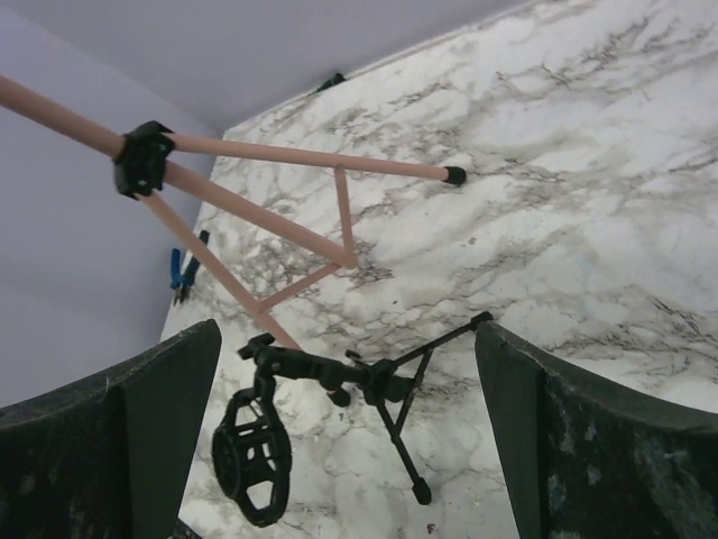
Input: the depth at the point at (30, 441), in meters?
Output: The camera is 0.066 m from the point at (30, 441).
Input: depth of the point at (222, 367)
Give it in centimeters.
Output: Approximately 68.7 cm.
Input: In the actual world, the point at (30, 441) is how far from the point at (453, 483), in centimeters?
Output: About 39.0 cm.
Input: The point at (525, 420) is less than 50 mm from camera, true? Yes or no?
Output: No.
